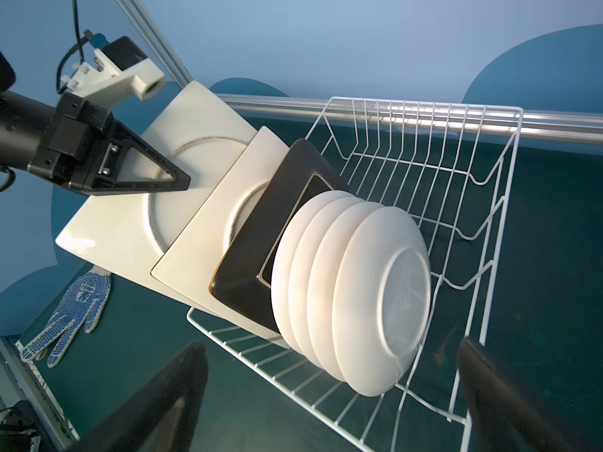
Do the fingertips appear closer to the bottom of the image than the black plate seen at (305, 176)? Yes.
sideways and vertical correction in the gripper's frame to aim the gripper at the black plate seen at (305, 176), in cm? The alignment correction needed for the black plate seen at (305, 176) in gripper coordinates is 2.1 cm to the left and 2.0 cm down.
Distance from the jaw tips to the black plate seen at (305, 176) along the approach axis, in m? About 0.229 m along the axis.
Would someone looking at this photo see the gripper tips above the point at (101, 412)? Yes.
